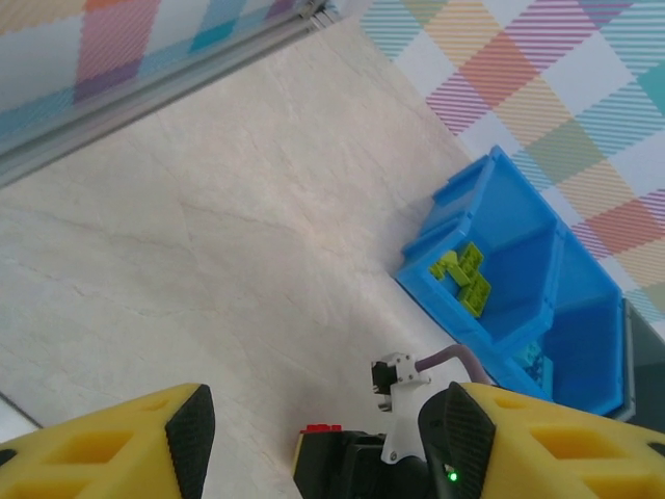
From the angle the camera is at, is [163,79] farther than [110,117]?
Yes

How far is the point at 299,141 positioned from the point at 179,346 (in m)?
0.292

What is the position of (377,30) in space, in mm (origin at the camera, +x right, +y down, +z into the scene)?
(87, -375, 691)

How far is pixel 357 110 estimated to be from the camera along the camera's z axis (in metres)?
0.605

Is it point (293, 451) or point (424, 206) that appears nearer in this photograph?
point (293, 451)

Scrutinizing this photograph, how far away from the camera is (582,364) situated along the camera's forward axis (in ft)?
1.836

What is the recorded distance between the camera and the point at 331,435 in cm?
30.2

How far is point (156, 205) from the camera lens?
380 mm

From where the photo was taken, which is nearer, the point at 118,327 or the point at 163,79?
the point at 118,327

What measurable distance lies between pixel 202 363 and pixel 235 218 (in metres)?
0.149

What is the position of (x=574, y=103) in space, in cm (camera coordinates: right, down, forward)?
(37.9, -22.6, 61.8)

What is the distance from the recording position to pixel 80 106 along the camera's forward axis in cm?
40.5

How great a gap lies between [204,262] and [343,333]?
0.540 feet

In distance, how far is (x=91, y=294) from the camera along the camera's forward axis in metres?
0.323

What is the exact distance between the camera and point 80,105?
40.6 centimetres

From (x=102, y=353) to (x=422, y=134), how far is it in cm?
56.5

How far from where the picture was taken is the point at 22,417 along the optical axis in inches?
10.79

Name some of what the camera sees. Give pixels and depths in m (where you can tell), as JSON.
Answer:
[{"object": "blue bin", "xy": [520, 239], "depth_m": 0.616}, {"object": "red brick", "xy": [320, 427]}]
